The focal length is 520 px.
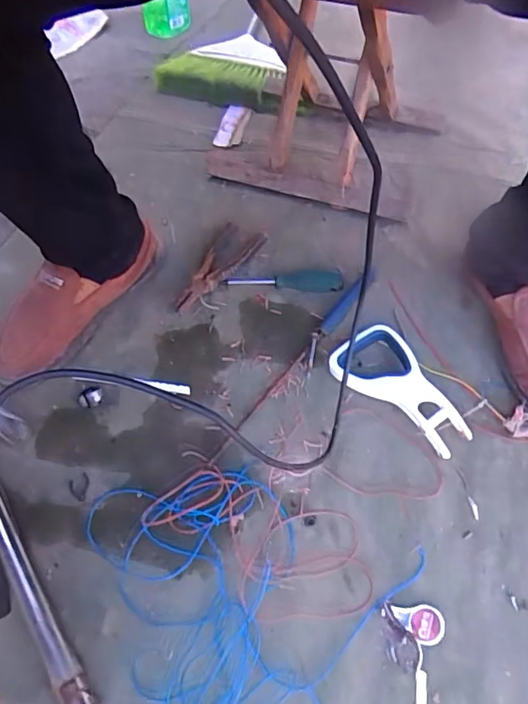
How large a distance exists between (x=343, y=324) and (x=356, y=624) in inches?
12.63

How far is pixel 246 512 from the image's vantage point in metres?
0.50

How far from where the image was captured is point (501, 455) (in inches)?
20.60

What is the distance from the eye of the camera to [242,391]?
58.5cm

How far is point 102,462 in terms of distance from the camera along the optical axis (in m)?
0.54

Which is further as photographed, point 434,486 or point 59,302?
point 59,302

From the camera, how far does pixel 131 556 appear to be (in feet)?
1.54

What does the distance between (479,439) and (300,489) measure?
19.5 centimetres

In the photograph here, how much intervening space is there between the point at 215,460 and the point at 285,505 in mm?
83

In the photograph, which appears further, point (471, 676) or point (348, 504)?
point (348, 504)

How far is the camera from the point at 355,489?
0.50 metres

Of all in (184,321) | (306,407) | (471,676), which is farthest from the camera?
(184,321)

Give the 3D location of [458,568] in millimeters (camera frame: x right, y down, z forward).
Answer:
(175, 194, 468)

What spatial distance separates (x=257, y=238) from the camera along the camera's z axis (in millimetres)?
704

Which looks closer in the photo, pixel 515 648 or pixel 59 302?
pixel 515 648

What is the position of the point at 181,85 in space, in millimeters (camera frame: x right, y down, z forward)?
(-143, -461, 884)

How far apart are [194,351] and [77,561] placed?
0.24 metres

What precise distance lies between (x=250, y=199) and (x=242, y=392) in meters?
0.32

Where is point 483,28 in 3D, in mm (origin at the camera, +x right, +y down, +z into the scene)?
(453, -666, 1023)

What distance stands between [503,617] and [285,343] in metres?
0.34

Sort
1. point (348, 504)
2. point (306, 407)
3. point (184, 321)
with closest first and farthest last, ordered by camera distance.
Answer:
point (348, 504) → point (306, 407) → point (184, 321)

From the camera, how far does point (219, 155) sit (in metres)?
0.81

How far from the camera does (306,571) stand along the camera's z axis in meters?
0.48
